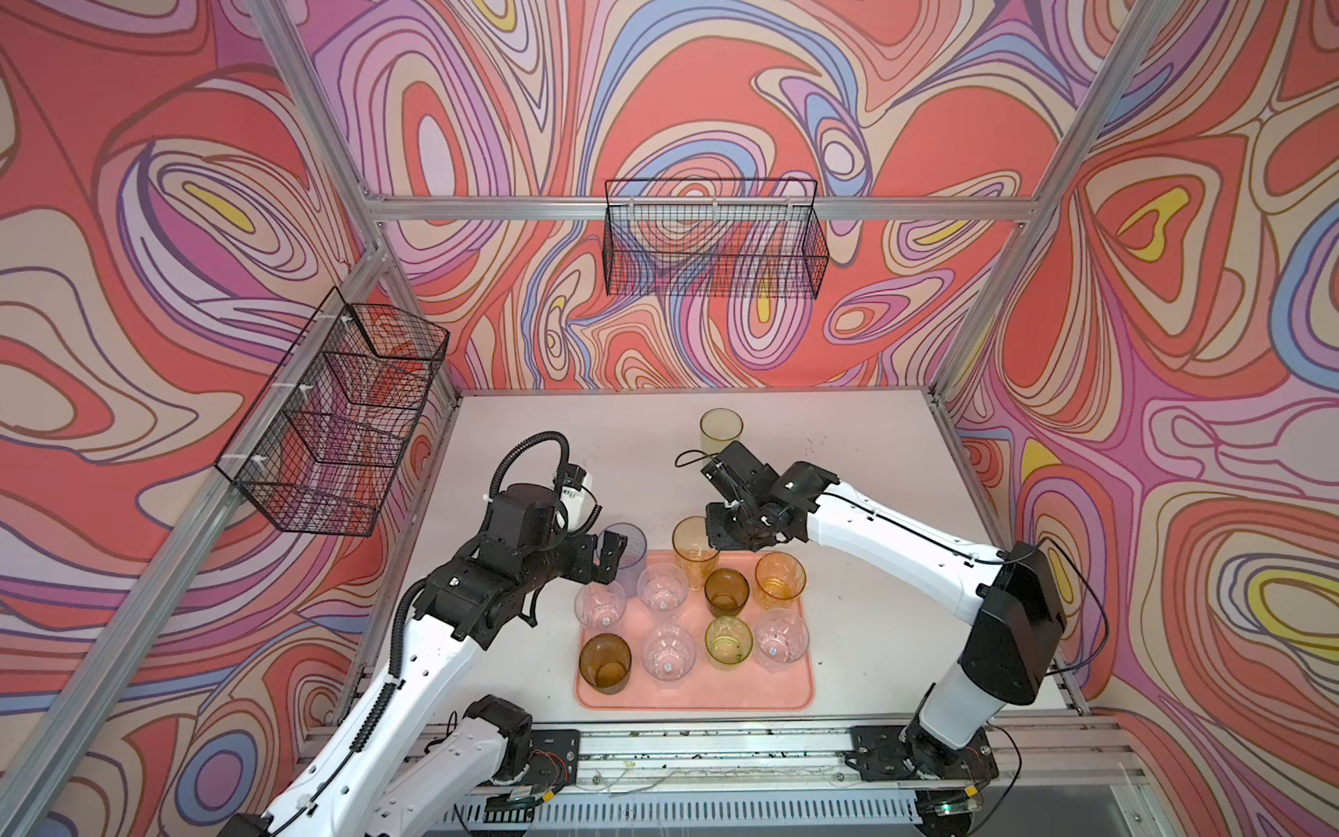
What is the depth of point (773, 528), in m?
0.588
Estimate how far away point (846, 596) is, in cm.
91.4
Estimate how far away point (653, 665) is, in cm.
82.8
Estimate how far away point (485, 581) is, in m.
0.502
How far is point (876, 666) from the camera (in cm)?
83.8
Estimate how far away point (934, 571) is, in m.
0.478
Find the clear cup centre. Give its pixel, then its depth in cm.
(781, 636), 85.4 cm
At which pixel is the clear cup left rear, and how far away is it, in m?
(600, 607), 0.884 m
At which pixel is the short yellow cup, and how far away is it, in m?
(779, 578), 0.921 m
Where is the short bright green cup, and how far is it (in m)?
(729, 640), 0.851 m
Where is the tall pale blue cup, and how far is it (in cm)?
(628, 577), 84.9 cm
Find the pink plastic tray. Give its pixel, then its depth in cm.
(677, 647), 83.1 cm
